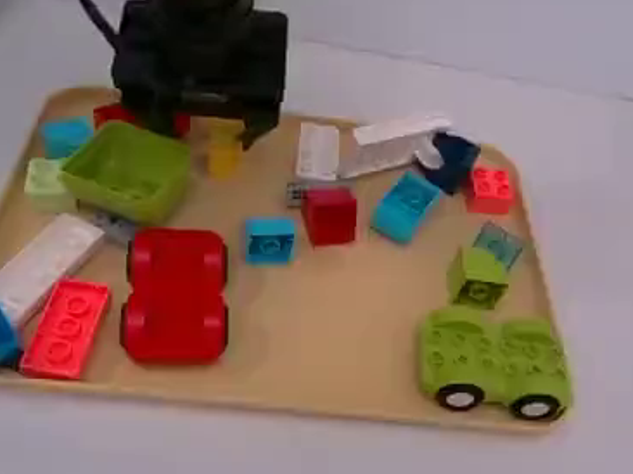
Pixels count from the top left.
To swap the small block located at <57, 353> and the green toy car, which way should someone at the camera slide the green toy car, left or right?
Options: right | left
Answer: left
Would a block dropped immediately to the image-left of the green toy car crowd the space between the green toy car and the small block located at <57, 353>?
Options: yes | no
Answer: yes
